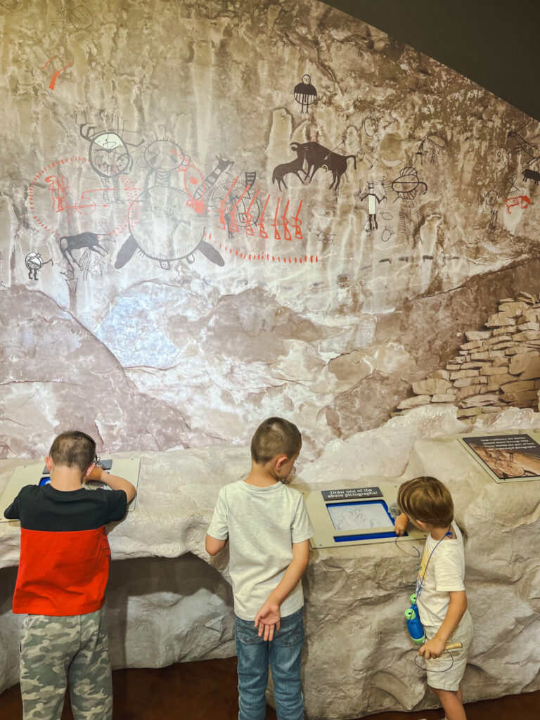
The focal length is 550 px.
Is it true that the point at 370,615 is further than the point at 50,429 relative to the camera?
No

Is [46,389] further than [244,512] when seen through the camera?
Yes

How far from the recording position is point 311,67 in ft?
11.1

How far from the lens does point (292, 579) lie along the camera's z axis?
215cm

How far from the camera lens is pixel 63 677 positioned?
2.34 metres

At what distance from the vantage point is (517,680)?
292 centimetres

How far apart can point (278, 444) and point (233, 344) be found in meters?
1.47

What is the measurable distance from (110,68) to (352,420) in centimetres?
260

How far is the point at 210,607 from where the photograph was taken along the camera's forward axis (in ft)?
10.5

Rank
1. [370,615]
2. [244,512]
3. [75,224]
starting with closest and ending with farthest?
1. [244,512]
2. [370,615]
3. [75,224]

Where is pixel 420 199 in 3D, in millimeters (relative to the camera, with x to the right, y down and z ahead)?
(995, -1060, 3648)

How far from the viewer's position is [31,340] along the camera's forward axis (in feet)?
10.9

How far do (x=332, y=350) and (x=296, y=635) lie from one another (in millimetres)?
1857

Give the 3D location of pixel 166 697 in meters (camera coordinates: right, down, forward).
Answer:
(-0.55, 1.79, 2.94)

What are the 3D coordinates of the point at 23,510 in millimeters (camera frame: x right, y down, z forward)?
(-1021, 625, 2291)

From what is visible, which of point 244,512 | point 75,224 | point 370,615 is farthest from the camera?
point 75,224

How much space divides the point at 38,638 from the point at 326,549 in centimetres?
130

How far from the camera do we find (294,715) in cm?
232

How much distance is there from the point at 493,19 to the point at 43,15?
8.76 feet

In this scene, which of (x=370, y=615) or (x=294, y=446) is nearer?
(x=294, y=446)

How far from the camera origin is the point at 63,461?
233 cm

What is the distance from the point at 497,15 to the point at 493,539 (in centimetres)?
312

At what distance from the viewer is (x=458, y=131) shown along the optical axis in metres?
3.64
